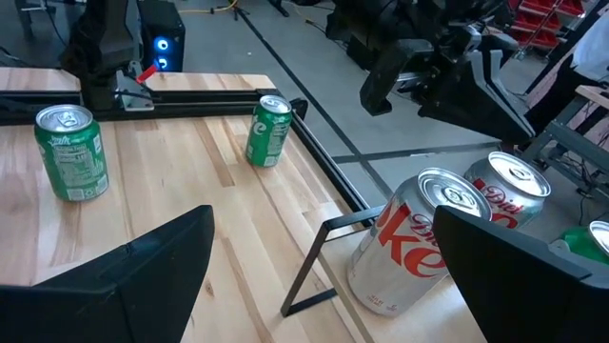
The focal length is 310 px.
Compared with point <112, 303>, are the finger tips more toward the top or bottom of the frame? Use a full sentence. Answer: The finger tips are closer to the top edge than point <112, 303>.
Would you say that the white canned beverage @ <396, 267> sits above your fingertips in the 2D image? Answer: No.
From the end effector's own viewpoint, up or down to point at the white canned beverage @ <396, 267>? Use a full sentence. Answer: Shift down, then it points at the white canned beverage @ <396, 267>.
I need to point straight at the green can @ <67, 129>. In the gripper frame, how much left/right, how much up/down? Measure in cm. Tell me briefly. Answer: The gripper should go 27.9 cm left and 2.5 cm down.
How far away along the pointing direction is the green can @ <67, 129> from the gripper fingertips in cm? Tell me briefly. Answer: 24.5 cm ahead.
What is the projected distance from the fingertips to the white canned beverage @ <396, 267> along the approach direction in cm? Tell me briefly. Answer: Roughly 8.8 cm.
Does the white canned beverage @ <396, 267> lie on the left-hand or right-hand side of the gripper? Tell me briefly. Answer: Should be right.
